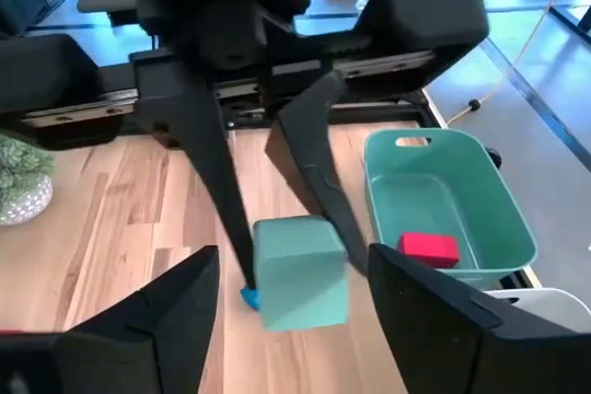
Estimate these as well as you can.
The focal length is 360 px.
The red block at (433,250) is the target. Which way does the teal block at (299,250) have to move in the image to reach it, right or left?
right
Which way does the teal block at (299,250) need to move relative to the camera to reach the red block at (433,250), farther or closer?
farther
